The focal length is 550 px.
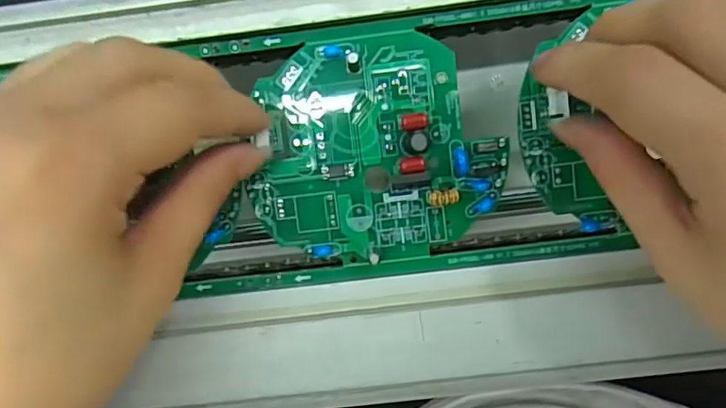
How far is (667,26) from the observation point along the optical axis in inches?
5.77

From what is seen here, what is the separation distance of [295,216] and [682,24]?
5.49 inches

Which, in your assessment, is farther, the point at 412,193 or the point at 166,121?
the point at 412,193

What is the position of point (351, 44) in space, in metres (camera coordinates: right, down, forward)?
(-0.004, -0.059, 0.204)

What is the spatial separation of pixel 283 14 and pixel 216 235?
0.09 meters

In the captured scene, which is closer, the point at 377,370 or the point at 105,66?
the point at 105,66

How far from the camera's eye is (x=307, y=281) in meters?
0.21

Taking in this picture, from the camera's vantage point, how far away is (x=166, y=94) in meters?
0.15

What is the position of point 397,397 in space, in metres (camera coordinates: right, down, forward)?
(0.013, 0.073, 0.209)

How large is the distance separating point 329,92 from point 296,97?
1.2 cm

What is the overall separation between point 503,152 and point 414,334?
0.08m

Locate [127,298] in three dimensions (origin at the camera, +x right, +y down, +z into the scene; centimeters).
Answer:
(-6.0, 2.4, 14.0)

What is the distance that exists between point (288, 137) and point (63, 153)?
0.324 feet

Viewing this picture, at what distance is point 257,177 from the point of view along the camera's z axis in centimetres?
21.1

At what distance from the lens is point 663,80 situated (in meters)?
0.14

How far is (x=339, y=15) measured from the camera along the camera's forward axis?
197mm

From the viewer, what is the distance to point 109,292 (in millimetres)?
134

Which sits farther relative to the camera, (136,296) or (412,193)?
(412,193)

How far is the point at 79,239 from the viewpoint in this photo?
12.4 cm

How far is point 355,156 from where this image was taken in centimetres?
20.9

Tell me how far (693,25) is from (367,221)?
12.1 cm
